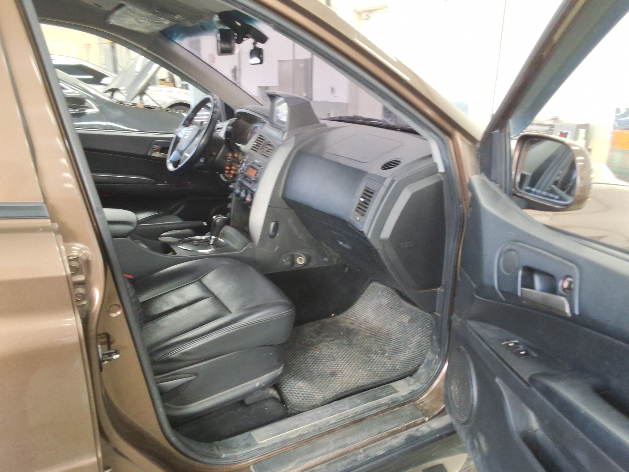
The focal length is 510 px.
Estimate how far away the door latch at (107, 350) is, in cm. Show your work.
Edges: (98, 334), (111, 361)
True size ≈ 6.5 cm
Size in pixels = sqrt((111 - 98)^2 + (361 - 334)^2) = 30 px
Distance = focal length * true size / size in pixels = 510 * 6.5 / 30 = 110.5 cm
